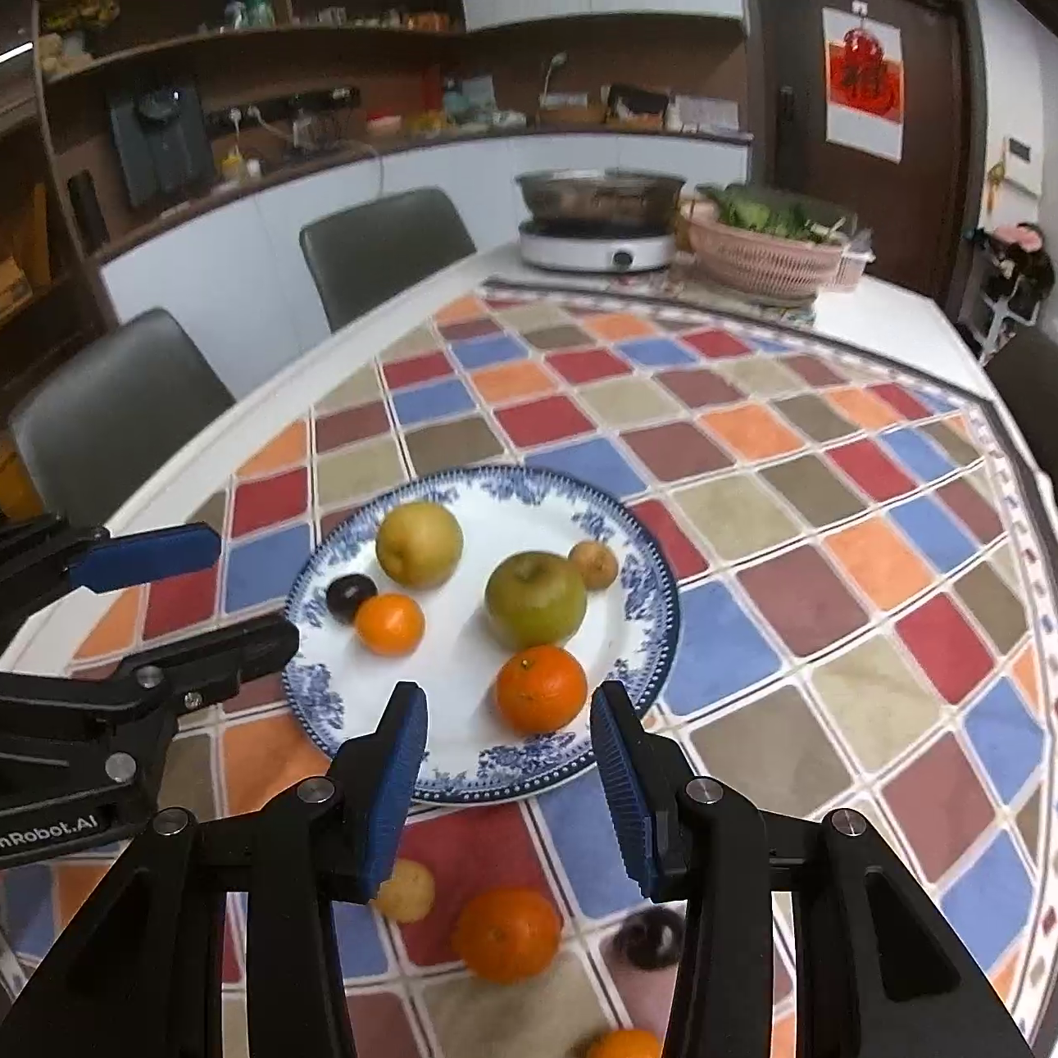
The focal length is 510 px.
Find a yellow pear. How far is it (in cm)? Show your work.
Location: (420, 542)
Endpoints: (419, 500), (419, 590)
Span in the image = 590 - 500 = 90 px
Real span ≈ 4.9 cm
Depth = focal length · real span / span in the image = 510 · 4.9 / 90 = 27.8 cm
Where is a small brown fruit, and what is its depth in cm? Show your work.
Location: (593, 565)
Endpoints: (582, 542), (610, 585)
Span in the image = √((610 - 582)² + (585 - 542)²) = 51 px
Real span ≈ 2.7 cm
Depth = focal length · real span / span in the image = 510 · 2.7 / 51 = 27.0 cm
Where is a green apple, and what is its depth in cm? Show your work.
Location: (536, 597)
Endpoints: (485, 607), (589, 591)
Span in the image = √((589 - 485)² + (607 - 591)²) = 105 px
Real span ≈ 4.9 cm
Depth = focal length · real span / span in the image = 510 · 4.9 / 105 = 23.8 cm
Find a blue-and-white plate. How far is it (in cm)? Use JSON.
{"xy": [328, 699], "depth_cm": 23.7}
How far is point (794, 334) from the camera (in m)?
0.492
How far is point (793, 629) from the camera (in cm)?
24.6
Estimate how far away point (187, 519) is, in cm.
36.6
